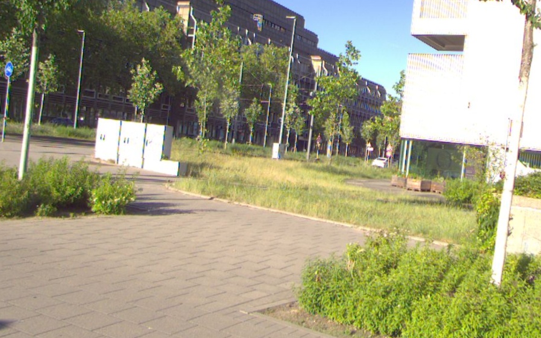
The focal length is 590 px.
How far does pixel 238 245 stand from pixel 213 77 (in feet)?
61.4

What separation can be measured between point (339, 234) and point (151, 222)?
2781 millimetres

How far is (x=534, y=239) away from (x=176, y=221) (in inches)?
208

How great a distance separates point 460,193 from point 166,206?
15.8 meters

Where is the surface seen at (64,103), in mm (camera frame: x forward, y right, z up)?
(80348, -26160, 8201)

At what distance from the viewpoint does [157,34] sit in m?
78.2

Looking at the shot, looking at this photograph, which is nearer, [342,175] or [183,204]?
[183,204]

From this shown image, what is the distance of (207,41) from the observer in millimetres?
26938

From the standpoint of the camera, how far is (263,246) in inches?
299

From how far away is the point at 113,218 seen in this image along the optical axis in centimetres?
882

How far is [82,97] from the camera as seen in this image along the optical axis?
271ft

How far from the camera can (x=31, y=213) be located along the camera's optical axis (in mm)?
8546

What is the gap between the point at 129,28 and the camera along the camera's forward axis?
71.4 m

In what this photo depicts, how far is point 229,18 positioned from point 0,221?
20006 mm

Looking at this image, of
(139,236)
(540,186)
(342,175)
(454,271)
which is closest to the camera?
(454,271)

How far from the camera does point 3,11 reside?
63210mm

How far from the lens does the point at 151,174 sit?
18.3 m

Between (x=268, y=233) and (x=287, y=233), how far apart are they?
0.42 meters

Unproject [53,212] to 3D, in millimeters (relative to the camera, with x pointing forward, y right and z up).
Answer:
(8318, -2836, -547)

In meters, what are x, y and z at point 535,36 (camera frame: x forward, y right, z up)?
(5.02, 2.36, 1.14)

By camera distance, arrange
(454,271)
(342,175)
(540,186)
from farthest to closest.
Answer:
1. (342,175)
2. (540,186)
3. (454,271)

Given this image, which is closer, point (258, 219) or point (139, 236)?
point (139, 236)

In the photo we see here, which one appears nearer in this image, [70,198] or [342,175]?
[70,198]
